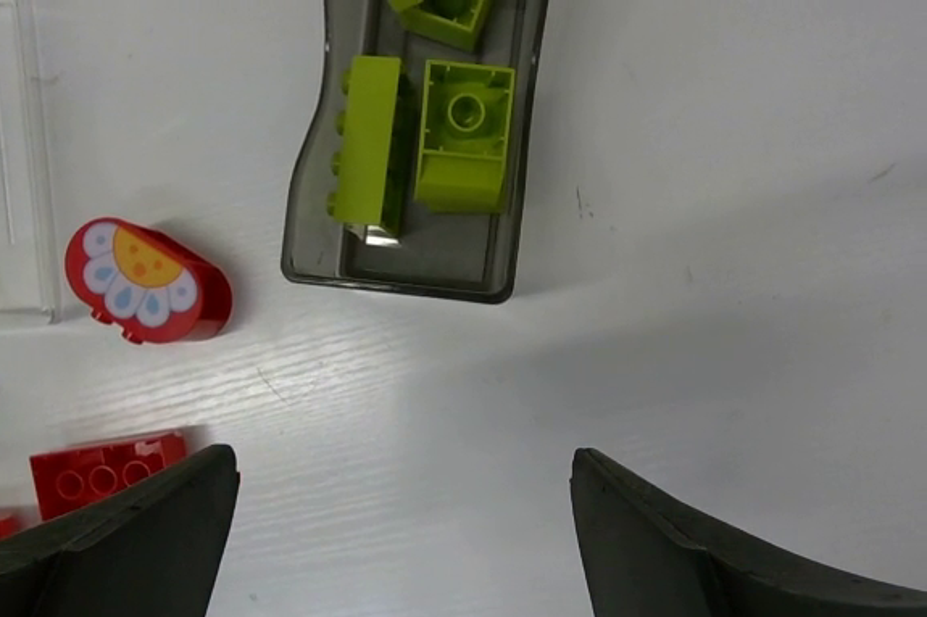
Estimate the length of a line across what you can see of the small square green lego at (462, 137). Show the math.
Physical size ≈ 3.2 cm
Edge pixels: (421, 134), (508, 142)
Size in the image = √((508 − 421)² + (142 − 134)²) = 87 px
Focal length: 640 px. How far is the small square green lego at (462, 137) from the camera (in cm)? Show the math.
Depth = focal length × physical size / size in the image = 640 × 3.2 / 87 = 23.5 cm
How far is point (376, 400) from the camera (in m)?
0.284
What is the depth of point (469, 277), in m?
0.276
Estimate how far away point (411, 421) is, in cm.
28.3
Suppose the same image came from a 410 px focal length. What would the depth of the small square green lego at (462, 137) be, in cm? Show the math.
Depth = focal length × physical size / size in the image = 410 × 3.2 / 87 = 15.1 cm
